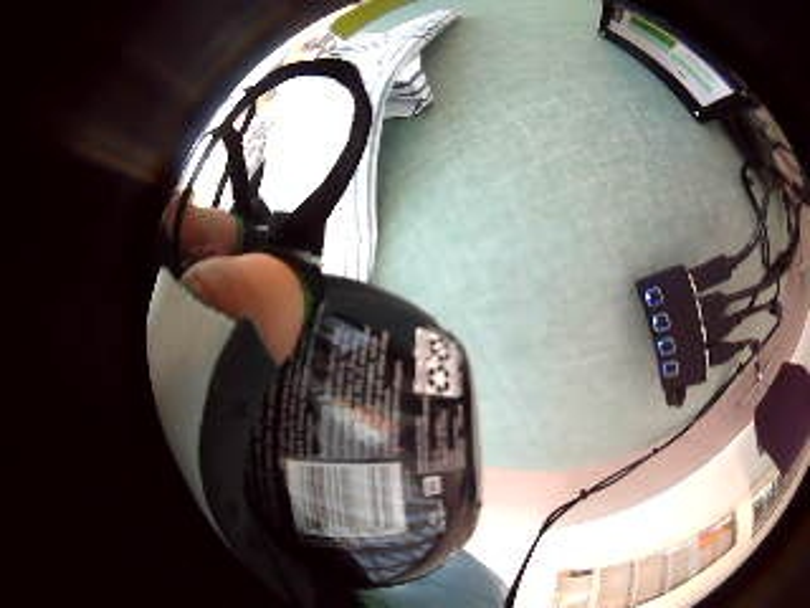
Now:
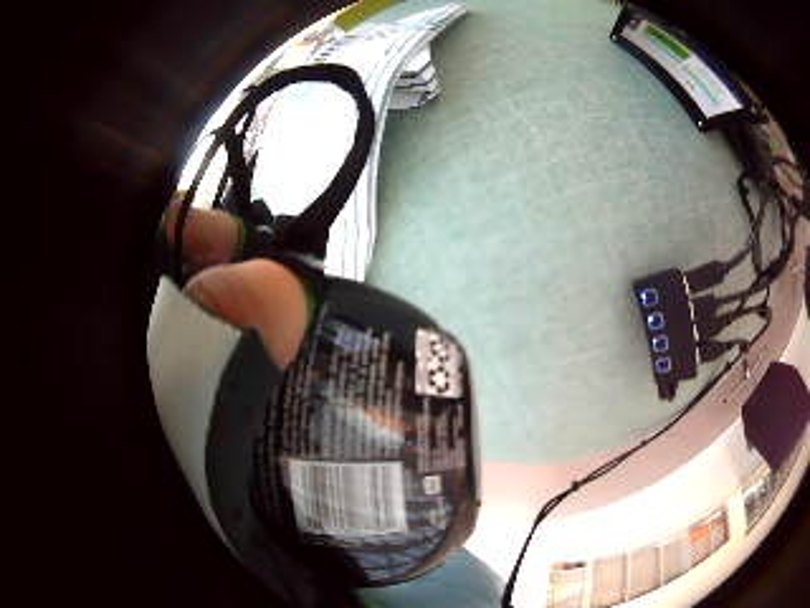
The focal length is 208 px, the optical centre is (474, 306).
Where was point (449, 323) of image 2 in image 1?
[449, 324]
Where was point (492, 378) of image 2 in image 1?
[493, 383]
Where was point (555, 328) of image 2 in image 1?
[556, 331]
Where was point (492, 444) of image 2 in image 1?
[495, 450]
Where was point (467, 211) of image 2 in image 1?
[464, 214]
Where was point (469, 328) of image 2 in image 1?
[469, 330]
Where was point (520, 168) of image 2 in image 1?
[515, 169]
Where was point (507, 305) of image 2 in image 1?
[506, 308]
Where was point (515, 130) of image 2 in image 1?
[508, 132]
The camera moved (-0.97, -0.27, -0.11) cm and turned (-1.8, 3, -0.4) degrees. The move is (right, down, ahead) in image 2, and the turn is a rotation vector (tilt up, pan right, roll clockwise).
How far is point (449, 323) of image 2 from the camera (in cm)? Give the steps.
In image 1: (449, 324)
Lens distortion: small
Corrected for the turn = (449, 324) rotated by (1.8, -3, 0.4) degrees = (438, 317)
Disparity in x = 438 - 449 = -11 px
Pixels from centre = 438 - 474 = -36 px
Depth = (focal length * move right - pixels from centre * move ahead) / disparity = (208 * (-0.97) - (-36) * (-0.11)) / (-11) = (-201.76 - 3.96) / (-11) = -205.72 / (-11) = 18.7 cm
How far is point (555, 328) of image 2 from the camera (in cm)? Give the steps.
In image 1: (556, 331)
Lens distortion: small
Corrected for the turn = (556, 331) rotated by (1.8, -3, 0.4) degrees = (543, 325)
Disparity in x = 543 - 555 = -12 px
Pixels from centre = 543 - 474 = 69 px
Depth = (focal length * move right - pixels from centre * move ahead) / disparity = (208 * (-0.97) - 69 * (-0.11)) / (-12) = (-201.76 - (-7.59)) / (-12) = -194.17 / (-12) = 16.2 cm
